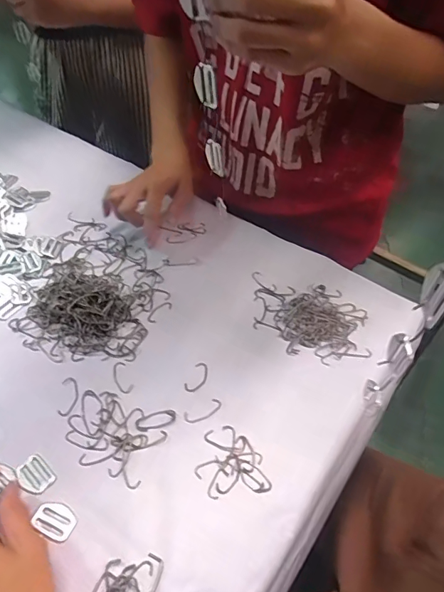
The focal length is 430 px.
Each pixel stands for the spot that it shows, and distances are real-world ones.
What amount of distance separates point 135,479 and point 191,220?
13.40 inches

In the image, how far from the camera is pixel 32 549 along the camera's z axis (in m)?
0.283

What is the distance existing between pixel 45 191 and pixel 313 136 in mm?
380

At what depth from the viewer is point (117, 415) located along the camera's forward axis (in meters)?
0.400

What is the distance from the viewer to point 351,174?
0.538m

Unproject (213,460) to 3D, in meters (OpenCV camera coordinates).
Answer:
(-0.007, 0.144, 0.375)

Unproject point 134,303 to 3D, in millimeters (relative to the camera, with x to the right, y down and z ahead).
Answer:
(-99, 8, 488)

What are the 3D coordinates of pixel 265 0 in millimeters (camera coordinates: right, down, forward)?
(26, -177, 258)

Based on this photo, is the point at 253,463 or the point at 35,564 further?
the point at 253,463

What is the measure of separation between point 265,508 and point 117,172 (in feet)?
1.618

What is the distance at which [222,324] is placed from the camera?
0.477 metres

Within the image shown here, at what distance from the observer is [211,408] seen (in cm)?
40.9

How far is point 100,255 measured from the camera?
540 millimetres

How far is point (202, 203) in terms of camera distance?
1.993ft

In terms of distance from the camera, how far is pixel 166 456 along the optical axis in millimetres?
377

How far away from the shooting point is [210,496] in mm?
357

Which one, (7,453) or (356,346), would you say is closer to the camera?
(7,453)

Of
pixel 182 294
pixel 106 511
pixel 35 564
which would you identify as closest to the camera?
pixel 35 564

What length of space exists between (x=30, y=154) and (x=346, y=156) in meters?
0.488

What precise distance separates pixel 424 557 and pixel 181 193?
47.1 centimetres

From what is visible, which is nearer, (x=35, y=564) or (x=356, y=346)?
(x=35, y=564)

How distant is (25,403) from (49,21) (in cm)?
58.5

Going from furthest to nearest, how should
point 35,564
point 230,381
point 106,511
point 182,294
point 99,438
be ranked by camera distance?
point 182,294 → point 230,381 → point 99,438 → point 106,511 → point 35,564
